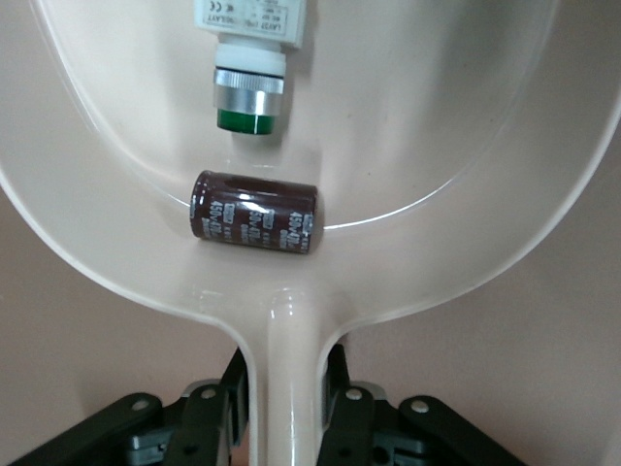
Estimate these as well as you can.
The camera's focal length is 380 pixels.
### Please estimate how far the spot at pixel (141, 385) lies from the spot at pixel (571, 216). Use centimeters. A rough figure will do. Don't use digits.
twenty-six centimetres

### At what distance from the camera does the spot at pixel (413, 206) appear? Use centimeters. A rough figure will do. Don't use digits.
seventeen centimetres

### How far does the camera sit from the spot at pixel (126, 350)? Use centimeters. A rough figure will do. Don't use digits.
twenty-three centimetres

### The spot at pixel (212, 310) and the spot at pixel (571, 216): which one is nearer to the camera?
the spot at pixel (212, 310)

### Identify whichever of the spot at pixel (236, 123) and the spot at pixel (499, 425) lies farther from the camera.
the spot at pixel (499, 425)

